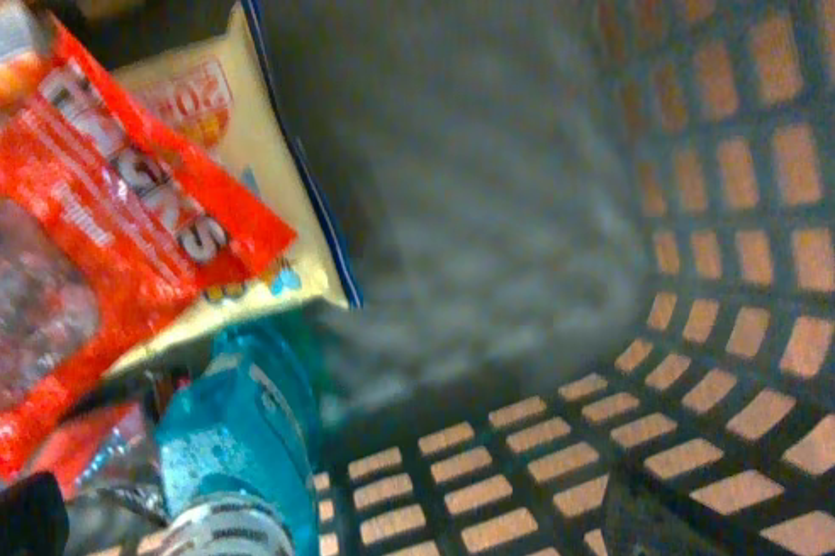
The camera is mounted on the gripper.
Which way the dark grid-walled bin located at [730, 400] moves to reach the packet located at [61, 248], left or right in the image: left.
In image terms, the vertical direction the packet must move to reach the dark grid-walled bin located at [730, 400] is down.
